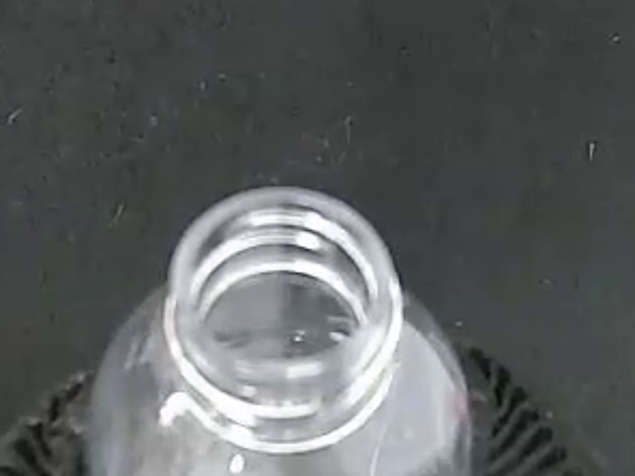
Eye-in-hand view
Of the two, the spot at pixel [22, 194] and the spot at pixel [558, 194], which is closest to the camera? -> spot at pixel [22, 194]
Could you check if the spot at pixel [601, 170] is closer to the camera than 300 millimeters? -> yes
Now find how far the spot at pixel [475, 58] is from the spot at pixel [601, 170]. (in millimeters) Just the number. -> 43
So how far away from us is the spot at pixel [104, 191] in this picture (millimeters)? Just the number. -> 204
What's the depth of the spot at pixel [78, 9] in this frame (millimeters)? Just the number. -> 197
